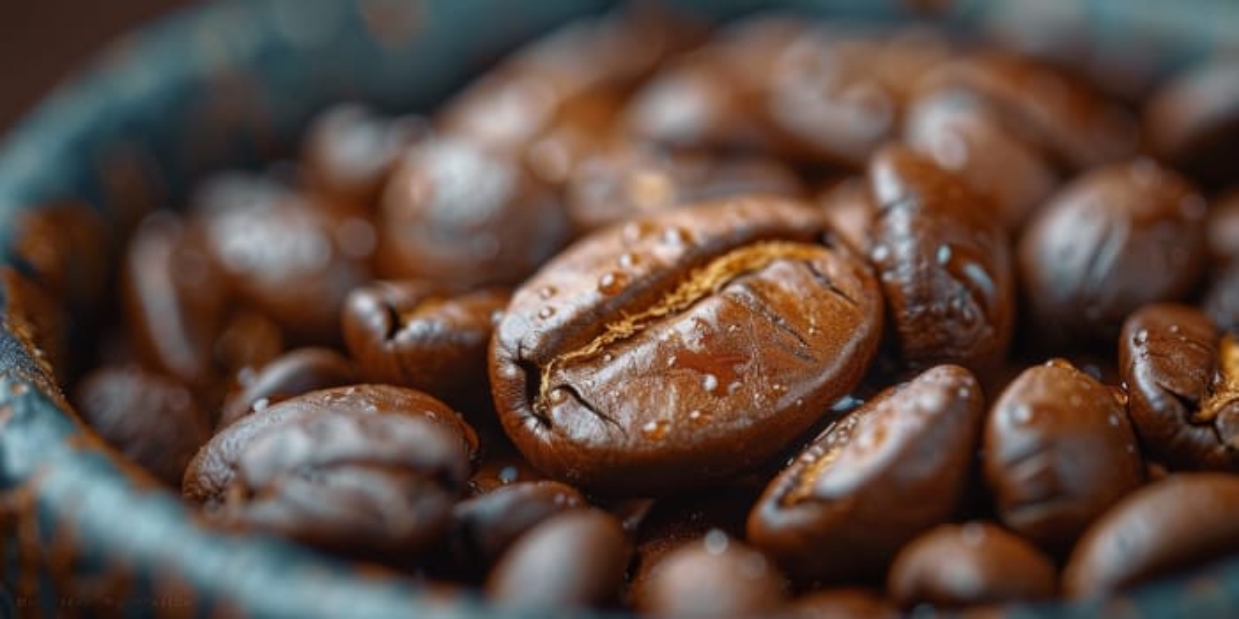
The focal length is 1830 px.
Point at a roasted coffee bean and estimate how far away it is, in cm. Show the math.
Location: (682, 343)
Edges: (498, 407), (873, 280)
Apparent span = sqrt((873 - 498)^2 + (407 - 280)^2) = 396 px
Actual span ≈ 1.2 cm
Depth = focal length * actual span / apparent span = 1830 * 1.2 / 396 = 5.5 cm
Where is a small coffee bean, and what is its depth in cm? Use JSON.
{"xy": [873, 480], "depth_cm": 5.1}
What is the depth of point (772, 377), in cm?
5.5
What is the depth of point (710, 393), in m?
0.055
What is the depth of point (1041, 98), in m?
0.073
